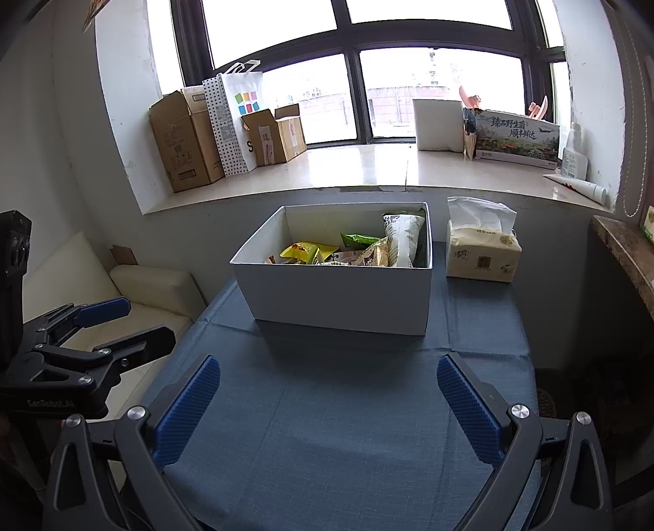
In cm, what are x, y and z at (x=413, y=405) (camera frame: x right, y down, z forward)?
(10.4, 16.7, 27.1)

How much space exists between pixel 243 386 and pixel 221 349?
9.1cm

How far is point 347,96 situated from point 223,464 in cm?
116.9

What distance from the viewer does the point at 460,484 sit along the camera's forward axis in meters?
0.175

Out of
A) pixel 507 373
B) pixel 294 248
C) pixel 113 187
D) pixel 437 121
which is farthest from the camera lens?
pixel 113 187

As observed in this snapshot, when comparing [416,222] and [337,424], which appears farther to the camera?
[416,222]

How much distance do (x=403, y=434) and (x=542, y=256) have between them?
0.520 metres

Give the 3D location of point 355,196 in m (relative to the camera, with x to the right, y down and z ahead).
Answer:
(0.062, -0.150, 0.554)

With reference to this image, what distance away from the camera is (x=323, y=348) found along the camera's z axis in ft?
1.220

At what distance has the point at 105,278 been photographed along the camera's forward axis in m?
0.979

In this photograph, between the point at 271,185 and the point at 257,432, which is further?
the point at 271,185

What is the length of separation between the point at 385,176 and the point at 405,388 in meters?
0.456

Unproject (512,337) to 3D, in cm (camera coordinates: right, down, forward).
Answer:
(27.8, 10.3, 31.2)

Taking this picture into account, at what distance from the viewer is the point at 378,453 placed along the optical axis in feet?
0.757

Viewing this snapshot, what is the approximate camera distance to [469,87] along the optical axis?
2.250ft

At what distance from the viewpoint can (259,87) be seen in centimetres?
89.4

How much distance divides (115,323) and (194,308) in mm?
484

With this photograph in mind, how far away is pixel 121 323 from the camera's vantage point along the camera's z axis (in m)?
0.904

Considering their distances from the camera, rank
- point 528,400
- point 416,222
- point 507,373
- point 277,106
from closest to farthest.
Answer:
point 528,400 → point 507,373 → point 416,222 → point 277,106

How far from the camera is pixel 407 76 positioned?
2.595 feet

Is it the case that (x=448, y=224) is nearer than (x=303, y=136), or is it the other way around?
(x=448, y=224)

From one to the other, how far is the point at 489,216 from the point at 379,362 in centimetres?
30.8

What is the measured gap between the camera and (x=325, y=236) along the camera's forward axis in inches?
21.32
